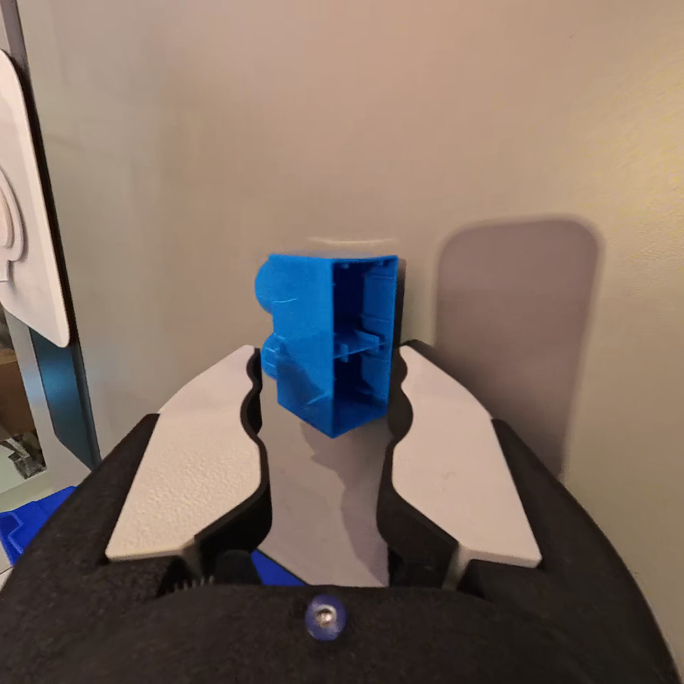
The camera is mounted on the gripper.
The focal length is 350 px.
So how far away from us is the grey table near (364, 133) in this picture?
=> approximately 13.8 cm
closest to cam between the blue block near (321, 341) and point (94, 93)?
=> the blue block near (321, 341)
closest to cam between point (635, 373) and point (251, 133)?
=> point (635, 373)
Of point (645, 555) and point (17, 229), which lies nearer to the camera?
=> point (645, 555)
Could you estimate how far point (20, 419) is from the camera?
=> approximately 259.2 cm
